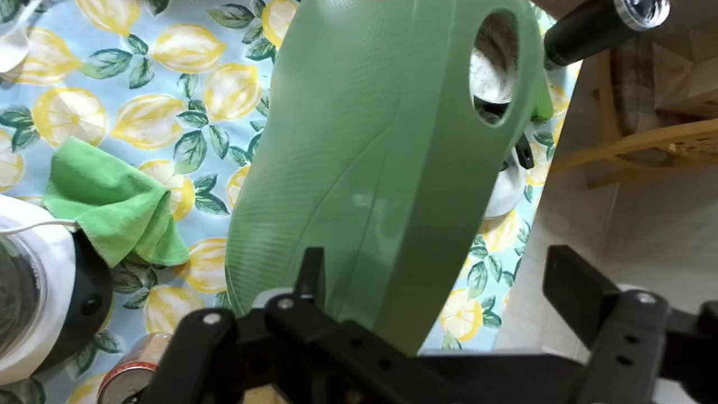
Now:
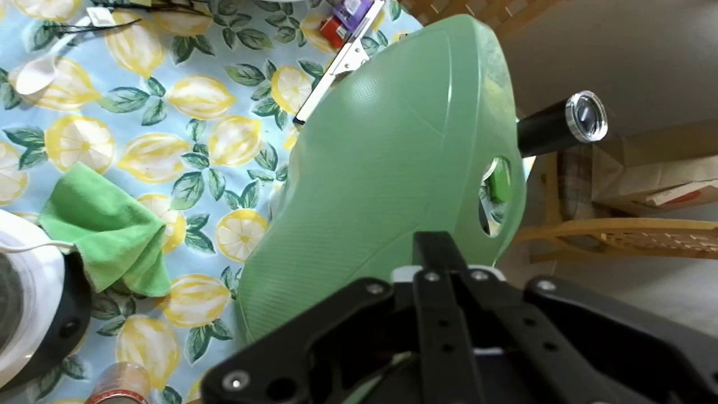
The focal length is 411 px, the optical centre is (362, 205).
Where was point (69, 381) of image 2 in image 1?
[104, 355]
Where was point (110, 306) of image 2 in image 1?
[131, 279]
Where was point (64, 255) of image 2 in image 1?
[71, 233]
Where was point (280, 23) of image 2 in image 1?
out of view
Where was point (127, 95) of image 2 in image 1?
[108, 58]
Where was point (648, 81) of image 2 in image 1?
out of view
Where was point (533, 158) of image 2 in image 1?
[578, 64]
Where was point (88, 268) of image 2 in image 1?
[96, 243]
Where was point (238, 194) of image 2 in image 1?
[244, 149]
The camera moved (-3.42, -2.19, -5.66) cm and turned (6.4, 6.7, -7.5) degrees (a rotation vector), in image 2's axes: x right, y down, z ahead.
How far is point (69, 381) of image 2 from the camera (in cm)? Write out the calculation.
Match in image 1: (104, 355)
Lens distortion: small
With the camera's turn undone = (104, 355) rotated by (-6.4, -6.7, 7.5) degrees = (-7, 382)
Shift in x = -7 - 69 = -76 px
Pixels from centre = -7 - 362 = -369 px
Depth = (focal length * move right - pixels from centre * move ahead) / shift = (411 * (-3.42) - (-369) * (-5.66)) / (-76) = (-1405.62 - 2088.54) / (-76) = -3494.16 / (-76) = 46.0 cm
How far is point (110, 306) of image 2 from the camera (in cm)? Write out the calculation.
Match in image 1: (131, 279)
Lens distortion: small
With the camera's turn undone = (131, 279) rotated by (-6.4, -6.7, 7.5) degrees = (44, 298)
Shift in x = 44 - 110 = -66 px
Pixels from centre = 44 - 362 = -318 px
Depth = (focal length * move right - pixels from centre * move ahead) / shift = (411 * (-3.42) - (-318) * (-5.66)) / (-66) = (-1405.62 - 1799.88) / (-66) = -3205.5 / (-66) = 48.6 cm
